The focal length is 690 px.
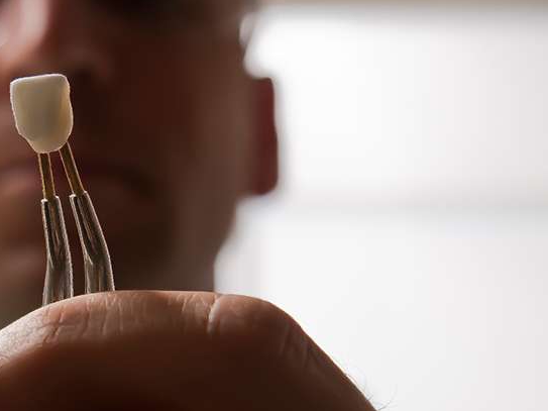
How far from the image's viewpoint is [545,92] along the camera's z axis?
1035mm

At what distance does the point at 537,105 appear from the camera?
1027mm

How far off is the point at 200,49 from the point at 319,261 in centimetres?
45

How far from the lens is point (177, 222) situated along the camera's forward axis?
11.6 inches

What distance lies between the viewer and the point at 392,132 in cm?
96

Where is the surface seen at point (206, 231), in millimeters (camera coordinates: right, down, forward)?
(-33, 12, 326)

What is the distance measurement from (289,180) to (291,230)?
0.31ft

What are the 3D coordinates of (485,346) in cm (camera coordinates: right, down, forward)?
(16, 12, 62)

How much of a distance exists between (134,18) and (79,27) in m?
0.04

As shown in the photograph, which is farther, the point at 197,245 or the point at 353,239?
the point at 353,239

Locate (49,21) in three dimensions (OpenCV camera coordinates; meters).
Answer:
(-0.10, -0.08, 0.29)

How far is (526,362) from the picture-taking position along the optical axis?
699 mm

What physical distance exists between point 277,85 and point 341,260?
0.97ft

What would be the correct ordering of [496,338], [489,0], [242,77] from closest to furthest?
1. [242,77]
2. [496,338]
3. [489,0]

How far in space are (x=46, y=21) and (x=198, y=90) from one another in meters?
0.08

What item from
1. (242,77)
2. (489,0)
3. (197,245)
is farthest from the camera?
(489,0)

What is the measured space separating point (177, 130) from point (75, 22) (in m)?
0.07

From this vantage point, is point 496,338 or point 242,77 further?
point 496,338

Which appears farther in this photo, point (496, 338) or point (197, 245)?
point (496, 338)

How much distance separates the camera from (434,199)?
93 centimetres

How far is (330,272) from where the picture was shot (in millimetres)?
746

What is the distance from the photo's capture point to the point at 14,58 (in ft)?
0.91

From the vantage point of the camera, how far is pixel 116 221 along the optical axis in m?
0.24
